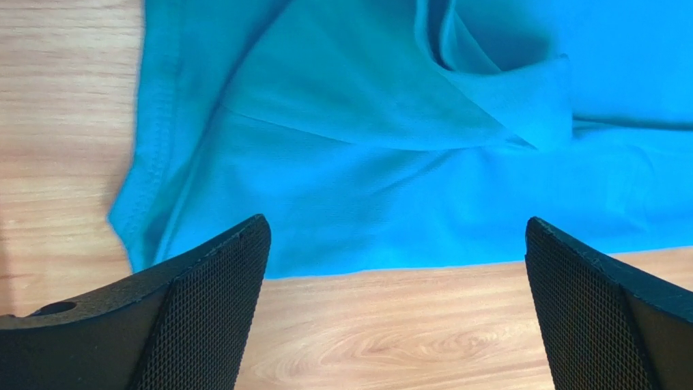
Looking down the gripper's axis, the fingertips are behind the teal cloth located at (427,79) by 8.5 centimeters.
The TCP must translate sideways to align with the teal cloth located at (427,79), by 1.4 centimeters to the right.
